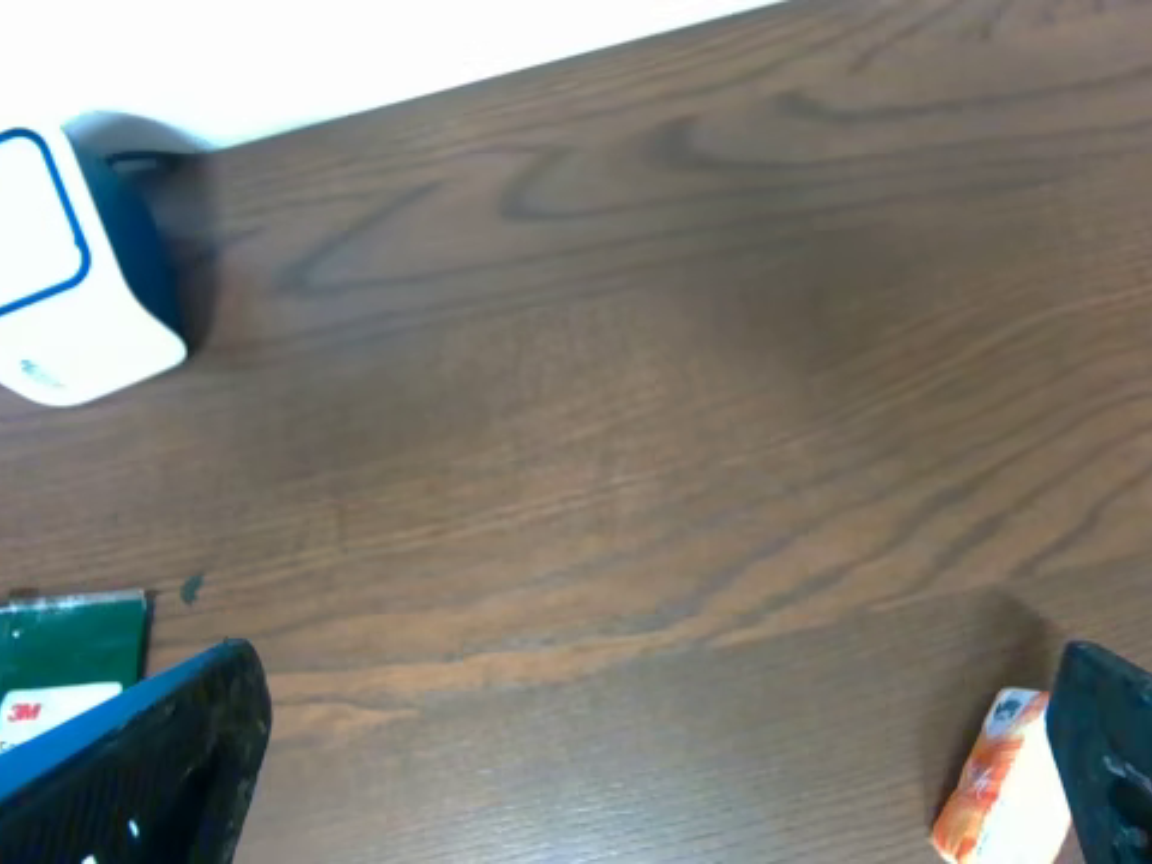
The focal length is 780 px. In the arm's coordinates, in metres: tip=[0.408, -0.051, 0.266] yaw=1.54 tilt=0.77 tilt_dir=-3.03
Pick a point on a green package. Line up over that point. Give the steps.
Green package: pixel (1, 670)
Spot straight below the gripper: (727, 704)
Error right in the image ≈ -0.361 m
Error up in the image ≈ 0.010 m
Image right, in the arm's axes = (cos(yaw), sin(yaw)) = (cos(1.54), sin(1.54)) = (0.031, 1.000)
Image up, in the arm's axes = (-sin(yaw), cos(yaw)) = (-1.000, 0.031)
Move = error right × image right + error up × image up = -0.361 × (0.031, 1.000) + 0.010 × (-1.000, 0.031) = (-0.021, -0.361) m
Target = tip + move = (0.408, -0.051) + (-0.021, -0.361) = (0.387, -0.412) m
Length of the move = √((-0.021)² + (-0.361)²) = 0.362 m
Already lined up (within 0.02 m)? 0.362 ≥ 0.02, so no
